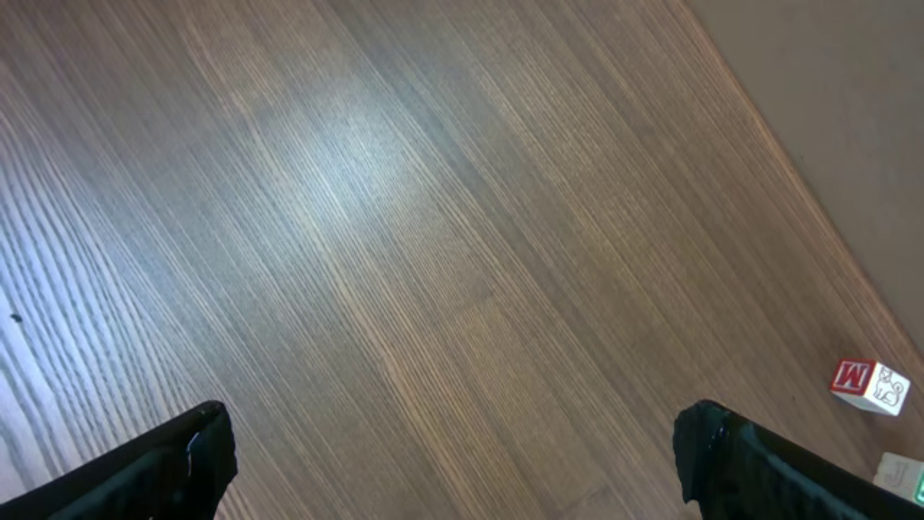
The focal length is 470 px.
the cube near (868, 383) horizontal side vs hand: right
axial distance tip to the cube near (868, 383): 20.3 centimeters
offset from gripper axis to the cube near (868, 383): right 30.6 centimeters, then down 16.4 centimeters
